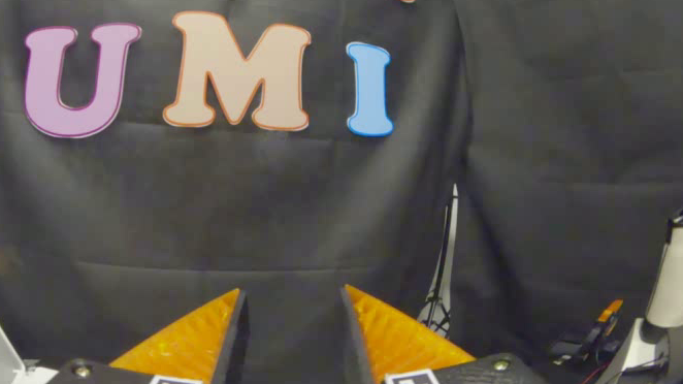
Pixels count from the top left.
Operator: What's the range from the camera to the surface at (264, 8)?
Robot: Approx. 72.7 cm.
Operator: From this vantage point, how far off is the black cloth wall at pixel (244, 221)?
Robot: Approx. 76.2 cm.
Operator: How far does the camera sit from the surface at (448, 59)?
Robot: Approx. 105.9 cm.
